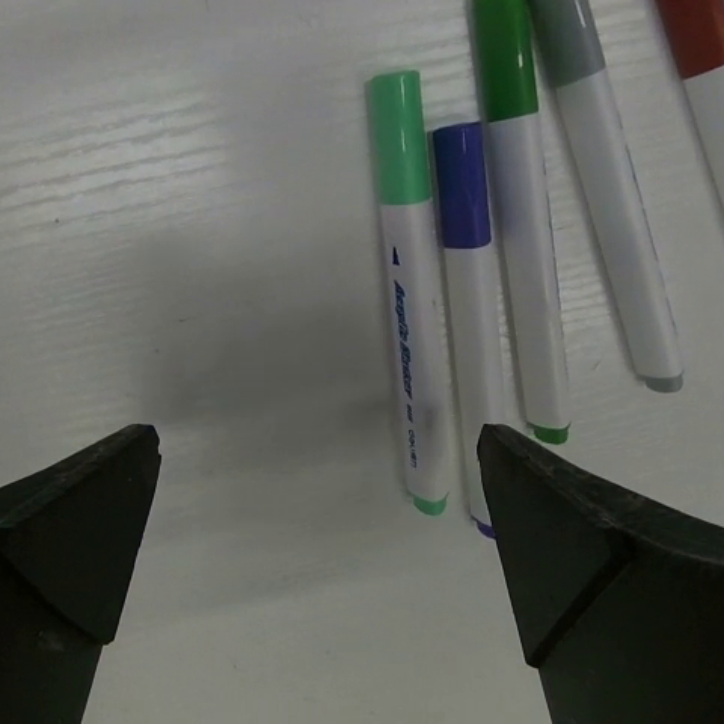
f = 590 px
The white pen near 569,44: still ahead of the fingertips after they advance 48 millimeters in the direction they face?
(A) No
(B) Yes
(B)
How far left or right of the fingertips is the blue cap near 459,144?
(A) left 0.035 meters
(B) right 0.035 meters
(B)
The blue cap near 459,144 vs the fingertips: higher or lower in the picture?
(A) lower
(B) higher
(B)
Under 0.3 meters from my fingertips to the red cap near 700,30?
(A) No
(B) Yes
(B)
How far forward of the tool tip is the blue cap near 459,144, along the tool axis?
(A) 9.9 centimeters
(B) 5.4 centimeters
(B)
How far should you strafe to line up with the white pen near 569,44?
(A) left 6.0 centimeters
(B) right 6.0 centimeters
(B)
